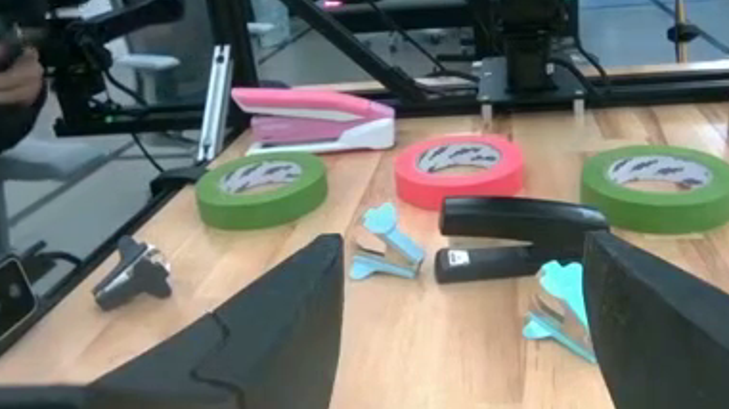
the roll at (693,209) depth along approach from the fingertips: 12.3 inches
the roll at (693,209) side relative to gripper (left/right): Right
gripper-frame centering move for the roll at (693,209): 7.7 inches right / 5.6 inches down
